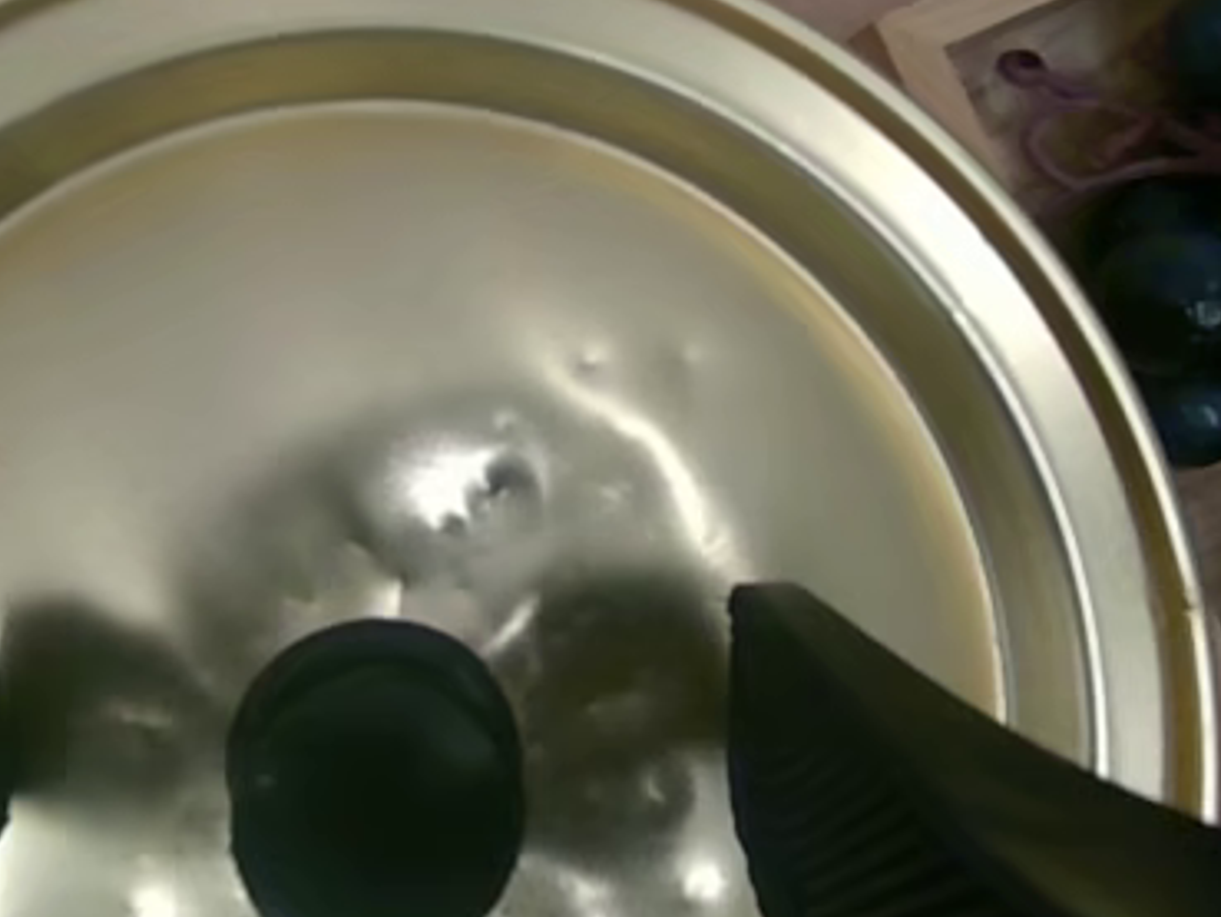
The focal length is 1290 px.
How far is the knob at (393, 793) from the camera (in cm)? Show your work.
Physical size ~ 2.3 cm
Opposite edges: (231, 803), (525, 785)
Size in the image = sqrt((525 - 231)**2 + (803 - 785)**2) = 295 px
Depth = focal length * physical size / size in the image = 1290 * 2.3 / 295 = 10.1 cm
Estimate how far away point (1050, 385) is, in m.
0.138
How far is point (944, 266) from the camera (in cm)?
13.7
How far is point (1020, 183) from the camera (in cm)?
20.6
